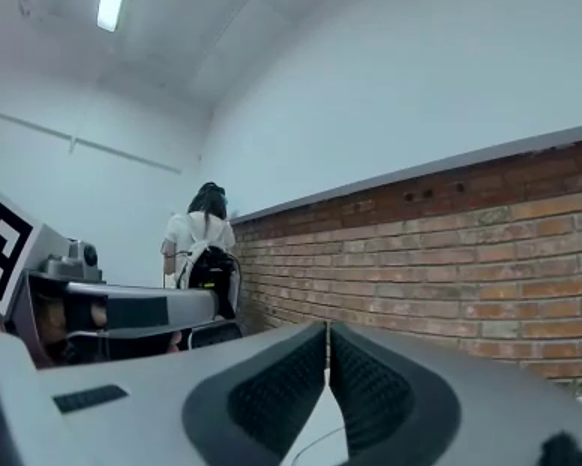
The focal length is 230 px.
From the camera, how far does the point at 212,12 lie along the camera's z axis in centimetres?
161.4

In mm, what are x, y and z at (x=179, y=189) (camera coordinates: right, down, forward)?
(-1367, -506, 2642)

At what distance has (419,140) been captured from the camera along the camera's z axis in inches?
25.36

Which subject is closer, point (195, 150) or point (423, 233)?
point (423, 233)

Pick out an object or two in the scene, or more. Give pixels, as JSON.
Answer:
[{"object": "brick wall", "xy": [566, 233]}]

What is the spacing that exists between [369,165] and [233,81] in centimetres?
247.9

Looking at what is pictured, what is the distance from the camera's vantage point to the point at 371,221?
919mm

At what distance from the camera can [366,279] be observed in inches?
35.24

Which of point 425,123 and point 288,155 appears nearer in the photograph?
point 425,123

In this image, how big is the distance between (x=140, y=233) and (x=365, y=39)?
2711 mm

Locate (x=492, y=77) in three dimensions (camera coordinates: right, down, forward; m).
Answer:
(0.621, -0.488, 0.442)

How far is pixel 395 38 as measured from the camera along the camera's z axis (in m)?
0.752

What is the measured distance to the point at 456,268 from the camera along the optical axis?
621mm

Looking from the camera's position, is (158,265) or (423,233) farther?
(158,265)

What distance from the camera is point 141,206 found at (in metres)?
2.379

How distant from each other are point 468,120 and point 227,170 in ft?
6.019

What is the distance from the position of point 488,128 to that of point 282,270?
120.4cm

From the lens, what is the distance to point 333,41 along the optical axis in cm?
110.4
